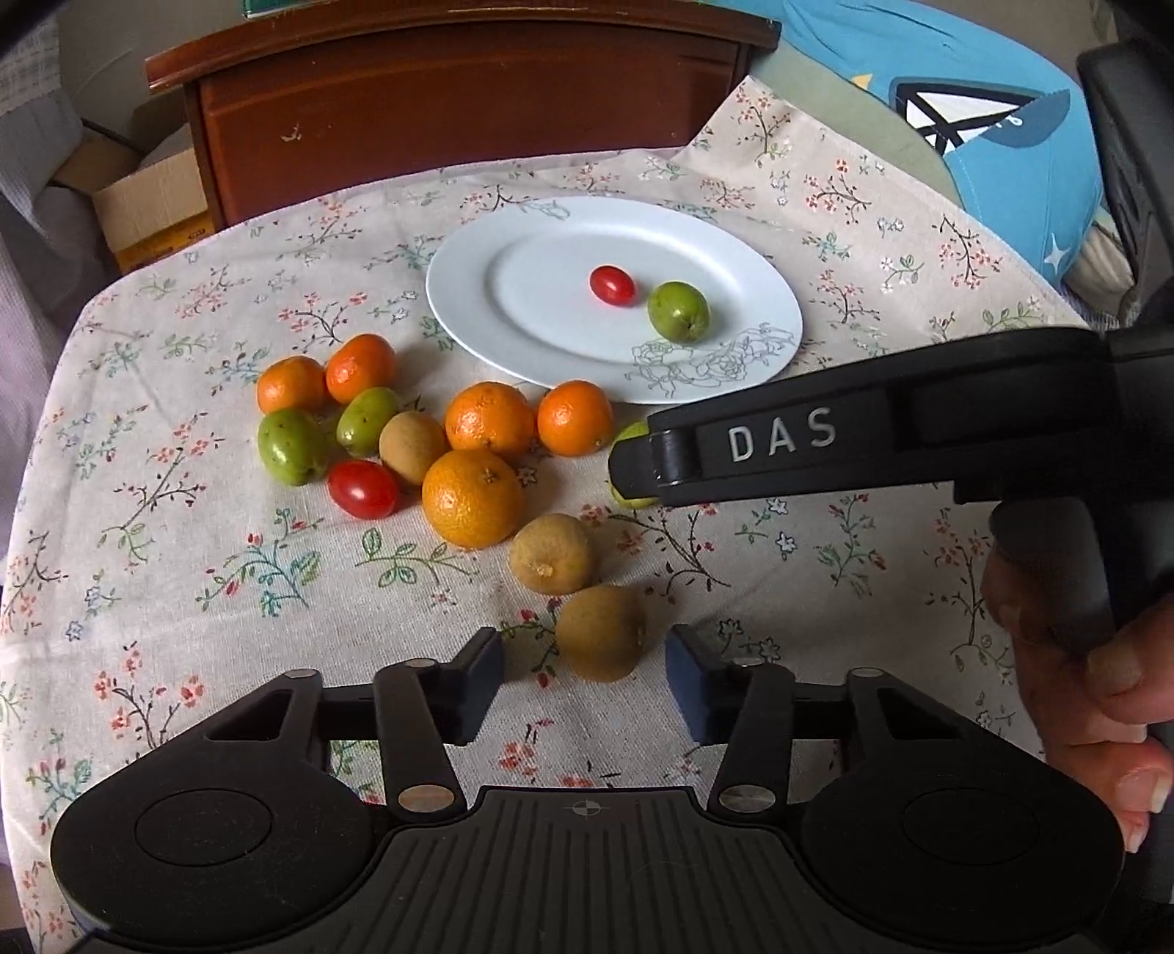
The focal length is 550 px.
If the green fruit near (291, 442) is towed to the right on screen, is it being pulled toward the kiwi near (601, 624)? Answer: yes
If the centre marker had to be moved to sit on the green fruit near (291, 442), should the marker go right or left? Answer: left
Working up from the photo's lower edge, would the kiwi be met later than the green fruit near (291, 442)? Answer: no
To crop away whatever lies beyond the red cherry tomato near (365, 488), on the side opposite the kiwi, which edge of the image would you trim, left or right? Answer: left
Using the usual image convention with the origin at the top-left corner, which has a smaller row index: the kiwi or the green fruit near (291, 442)? Answer: the green fruit
